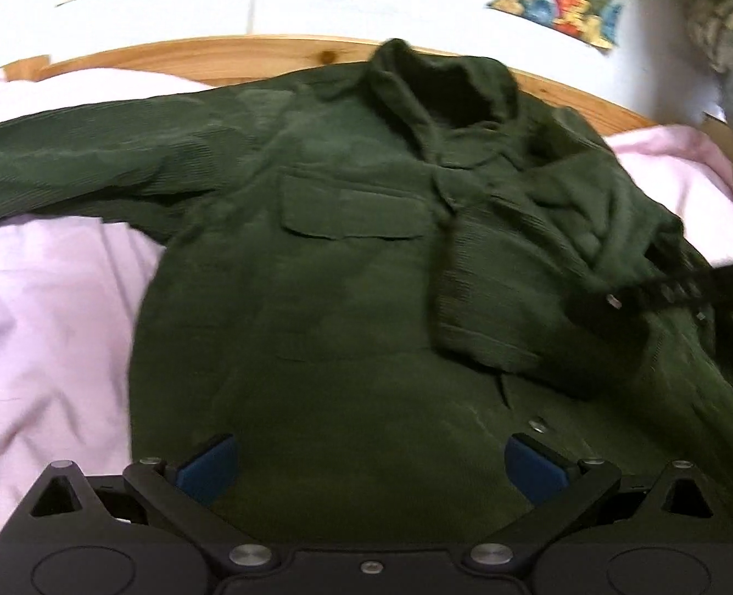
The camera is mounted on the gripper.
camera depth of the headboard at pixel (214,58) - 15.8in
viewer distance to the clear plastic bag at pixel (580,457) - Not in this picture
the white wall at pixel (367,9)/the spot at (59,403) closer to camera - The spot at (59,403)
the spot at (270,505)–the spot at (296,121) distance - 13.4in
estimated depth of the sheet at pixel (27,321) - 7.1in
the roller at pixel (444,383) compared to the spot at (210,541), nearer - Roller not visible
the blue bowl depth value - Blue bowl not found
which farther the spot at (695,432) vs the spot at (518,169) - The spot at (518,169)
